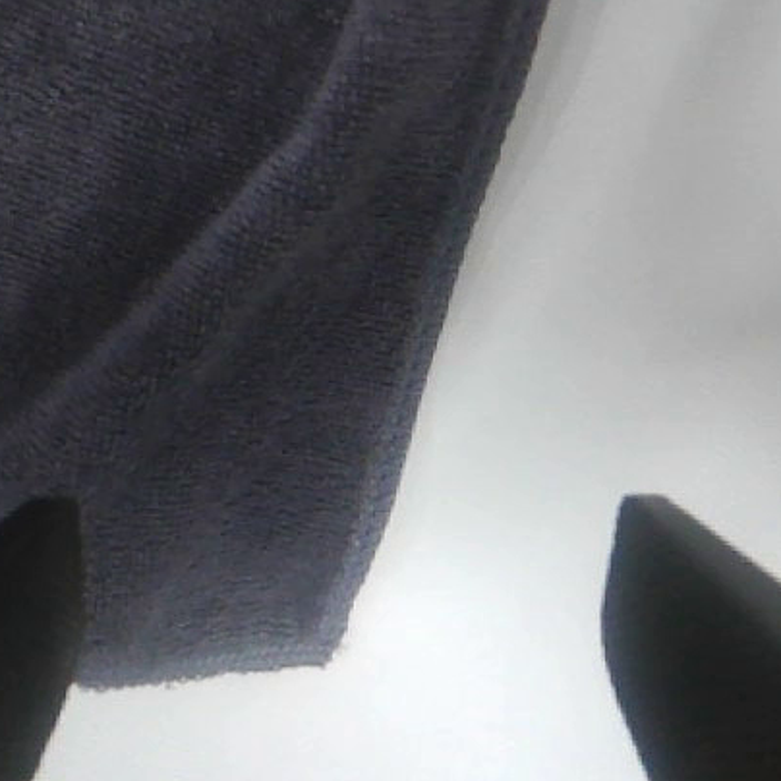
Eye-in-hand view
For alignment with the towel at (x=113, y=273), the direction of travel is left.
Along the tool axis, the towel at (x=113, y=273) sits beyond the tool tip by 2 inches.
